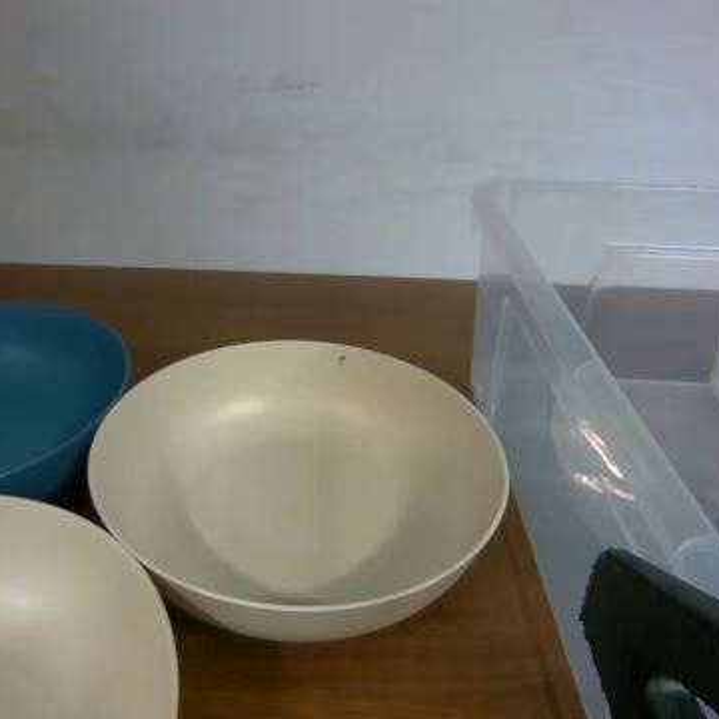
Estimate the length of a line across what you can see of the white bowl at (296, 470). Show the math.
Actual size ≈ 18.4 cm
Edges: (92, 491), (508, 491)
Size in pixels = 508 - 92 = 416 px
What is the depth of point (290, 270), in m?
0.625
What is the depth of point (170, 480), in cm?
34.8
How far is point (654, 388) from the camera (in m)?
0.446
